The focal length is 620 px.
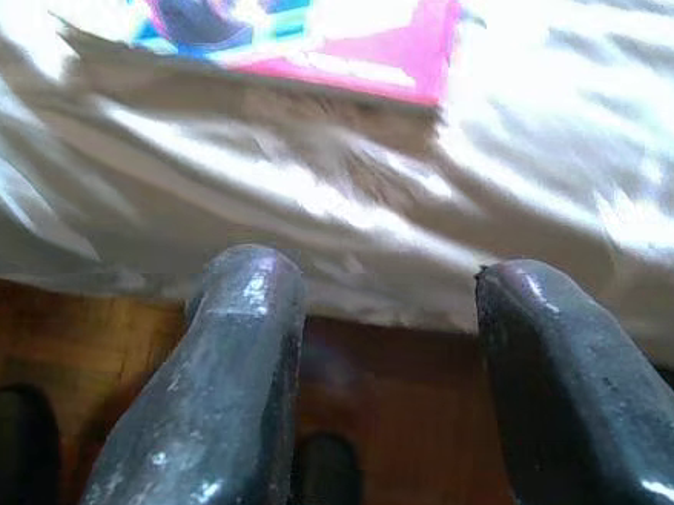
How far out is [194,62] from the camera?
0.812ft

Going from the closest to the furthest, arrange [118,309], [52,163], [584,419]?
[584,419], [52,163], [118,309]

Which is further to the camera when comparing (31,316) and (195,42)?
(31,316)

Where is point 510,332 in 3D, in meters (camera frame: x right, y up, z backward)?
(0.024, -0.011, -0.085)

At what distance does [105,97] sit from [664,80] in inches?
8.88

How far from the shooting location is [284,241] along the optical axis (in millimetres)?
278

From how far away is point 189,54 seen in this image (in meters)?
0.247

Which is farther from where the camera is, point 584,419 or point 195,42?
point 195,42

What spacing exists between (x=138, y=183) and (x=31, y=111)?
0.052m

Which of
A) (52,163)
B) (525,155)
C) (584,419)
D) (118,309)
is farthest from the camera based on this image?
(118,309)

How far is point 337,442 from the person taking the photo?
0.656m

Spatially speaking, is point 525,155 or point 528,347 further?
point 525,155

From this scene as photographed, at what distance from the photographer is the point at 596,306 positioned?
0.248ft

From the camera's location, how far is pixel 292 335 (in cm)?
7.6

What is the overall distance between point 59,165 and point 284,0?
4.89 inches

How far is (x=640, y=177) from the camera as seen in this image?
23.9 cm

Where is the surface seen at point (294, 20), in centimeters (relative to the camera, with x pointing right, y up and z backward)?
(-1.7, 9.2, -24.3)

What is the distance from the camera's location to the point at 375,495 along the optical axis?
2.160 feet

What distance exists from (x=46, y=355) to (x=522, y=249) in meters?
0.587

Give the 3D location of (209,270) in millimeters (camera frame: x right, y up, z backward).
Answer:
(-18, -3, -86)

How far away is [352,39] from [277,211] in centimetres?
7.8

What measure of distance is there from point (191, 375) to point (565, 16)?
0.231 meters

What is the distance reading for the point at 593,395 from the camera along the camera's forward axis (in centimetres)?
6.3
